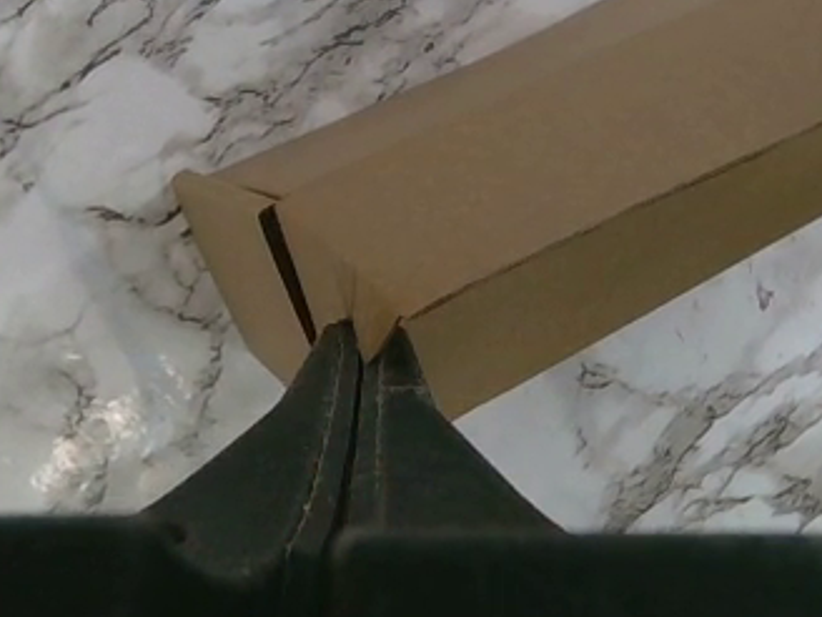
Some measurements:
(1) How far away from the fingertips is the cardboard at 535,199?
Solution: Around 3.4 centimeters
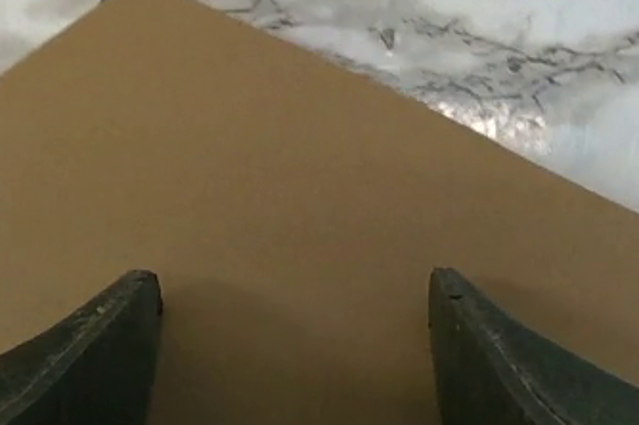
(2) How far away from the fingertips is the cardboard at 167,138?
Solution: Around 5.3 centimeters
